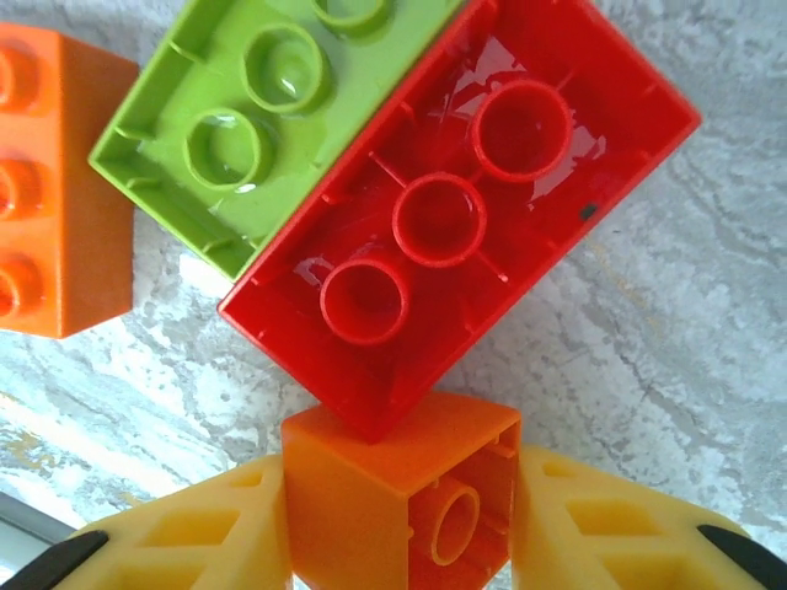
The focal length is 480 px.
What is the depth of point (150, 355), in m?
0.10
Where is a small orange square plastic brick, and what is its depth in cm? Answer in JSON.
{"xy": [394, 493], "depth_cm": 6.8}
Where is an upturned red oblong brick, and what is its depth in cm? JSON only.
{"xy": [455, 221], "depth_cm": 7.4}
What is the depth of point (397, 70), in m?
0.07
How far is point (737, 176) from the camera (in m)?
0.08
